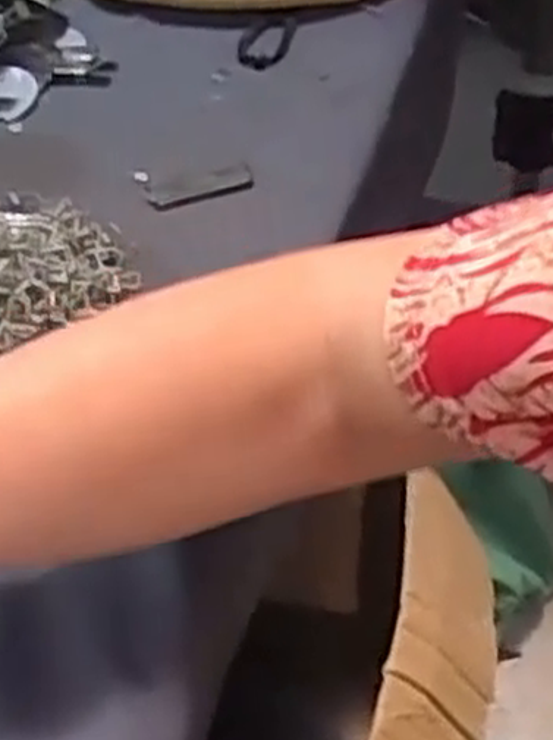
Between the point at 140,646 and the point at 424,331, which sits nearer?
the point at 424,331

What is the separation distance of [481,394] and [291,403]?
6.1 cm

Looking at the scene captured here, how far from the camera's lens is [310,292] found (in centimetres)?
34.3

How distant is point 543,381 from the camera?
0.930 feet

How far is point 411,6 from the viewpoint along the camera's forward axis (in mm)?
681

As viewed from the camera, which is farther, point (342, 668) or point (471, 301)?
point (342, 668)

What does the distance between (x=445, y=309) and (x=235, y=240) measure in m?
0.268

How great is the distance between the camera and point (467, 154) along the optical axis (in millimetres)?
1121

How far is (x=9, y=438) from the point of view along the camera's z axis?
1.045ft

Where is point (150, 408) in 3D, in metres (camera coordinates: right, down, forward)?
(-0.036, 0.011, 0.326)

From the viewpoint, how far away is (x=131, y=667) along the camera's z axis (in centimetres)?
36.7

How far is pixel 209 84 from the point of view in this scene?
0.621 m

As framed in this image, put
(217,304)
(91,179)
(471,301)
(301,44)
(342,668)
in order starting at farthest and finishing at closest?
(342,668) > (301,44) > (91,179) > (217,304) > (471,301)

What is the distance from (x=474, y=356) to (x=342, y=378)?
48 mm

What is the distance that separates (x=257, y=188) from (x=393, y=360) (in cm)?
25.5

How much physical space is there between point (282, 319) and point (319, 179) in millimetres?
254

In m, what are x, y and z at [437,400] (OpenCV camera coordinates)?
(0.044, 0.008, 0.314)

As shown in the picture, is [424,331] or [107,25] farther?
[107,25]

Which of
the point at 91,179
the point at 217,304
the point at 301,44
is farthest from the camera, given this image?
the point at 301,44

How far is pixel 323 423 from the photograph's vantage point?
1.122ft

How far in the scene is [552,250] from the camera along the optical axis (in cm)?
28.4

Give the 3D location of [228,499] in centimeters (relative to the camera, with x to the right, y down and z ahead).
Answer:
(-1.5, 4.0, 35.6)

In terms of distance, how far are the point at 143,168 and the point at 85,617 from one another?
0.890 ft
